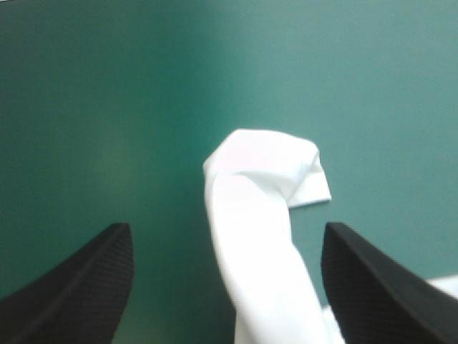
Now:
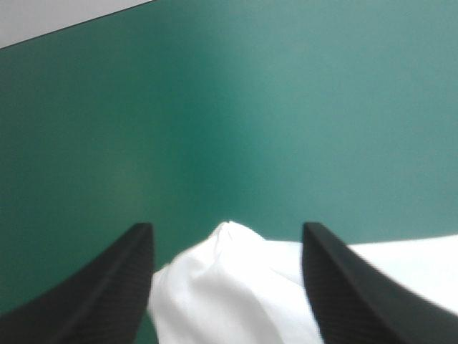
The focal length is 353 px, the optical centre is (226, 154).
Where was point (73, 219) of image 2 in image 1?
[120, 124]
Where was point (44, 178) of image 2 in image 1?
[96, 92]
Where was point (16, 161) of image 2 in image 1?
[73, 78]
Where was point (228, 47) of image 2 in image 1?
[254, 13]
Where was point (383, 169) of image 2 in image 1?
[359, 112]
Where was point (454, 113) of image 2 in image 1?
[415, 80]
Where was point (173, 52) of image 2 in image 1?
[209, 11]
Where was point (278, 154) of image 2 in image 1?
[285, 95]
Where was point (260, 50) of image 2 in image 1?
[279, 18]
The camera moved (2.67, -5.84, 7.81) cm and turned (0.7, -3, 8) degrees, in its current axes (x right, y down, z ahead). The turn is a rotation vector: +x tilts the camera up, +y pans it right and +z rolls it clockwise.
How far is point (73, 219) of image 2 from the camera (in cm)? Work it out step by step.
Same point in image 1: (120, 124)
Lens distortion: small
Without the rotation = (120, 124) rotated by (-0.7, 3, -8) degrees = (137, 142)
Parallax in y = 142 - 219 = -77 px
Pixels from centre = 142 - 154 = -12 px
Depth = (focal length * move down - pixels from centre * move ahead) / parallax = (353 * (-5.84) - (-12) * 7.81) / (-77) = (-2061.52 - (-93.72)) / (-77) = -1967.8 / (-77) = 25.6 cm
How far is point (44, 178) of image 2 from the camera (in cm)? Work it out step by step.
Same point in image 1: (96, 92)
Lens distortion: small
Without the rotation = (96, 92) rotated by (-0.7, 3, -8) degrees = (110, 115)
Parallax in x = 110 - 44 = 66 px
Pixels from centre = 110 - 226 = -116 px
Depth = (focal length * move right - pixels from centre * move ahead) / parallax = (353 * 2.67 - (-116) * 7.81) / 66 = (942.51 - (-905.96)) / 66 = 1848.47 / 66 = 28.0 cm
